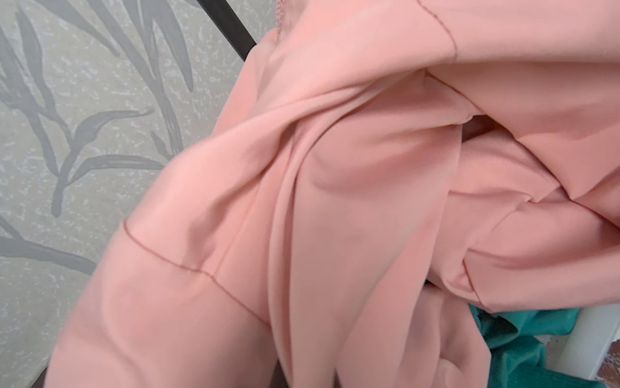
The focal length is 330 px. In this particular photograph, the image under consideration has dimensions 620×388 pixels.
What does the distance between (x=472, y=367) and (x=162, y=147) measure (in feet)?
1.827

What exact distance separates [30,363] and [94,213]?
0.278m

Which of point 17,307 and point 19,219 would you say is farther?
point 17,307

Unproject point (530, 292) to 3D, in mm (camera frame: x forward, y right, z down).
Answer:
(143, 98, 41)

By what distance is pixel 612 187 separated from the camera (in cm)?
15.0

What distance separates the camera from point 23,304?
533mm

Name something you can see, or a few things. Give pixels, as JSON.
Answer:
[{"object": "jacket", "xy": [353, 154]}]

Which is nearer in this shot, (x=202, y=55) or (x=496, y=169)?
(x=496, y=169)

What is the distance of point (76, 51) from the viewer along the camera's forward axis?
0.453m

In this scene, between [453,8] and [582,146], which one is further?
[582,146]

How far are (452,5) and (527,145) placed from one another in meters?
0.084

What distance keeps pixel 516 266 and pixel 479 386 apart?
0.056m

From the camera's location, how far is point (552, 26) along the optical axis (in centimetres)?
10.7

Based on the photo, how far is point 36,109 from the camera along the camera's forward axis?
1.477 feet

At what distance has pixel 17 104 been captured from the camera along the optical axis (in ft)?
1.434

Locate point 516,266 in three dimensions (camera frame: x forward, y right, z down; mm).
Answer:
(148, 94, 31)

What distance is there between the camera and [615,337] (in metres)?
0.234

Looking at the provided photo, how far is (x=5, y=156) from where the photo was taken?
0.449 metres
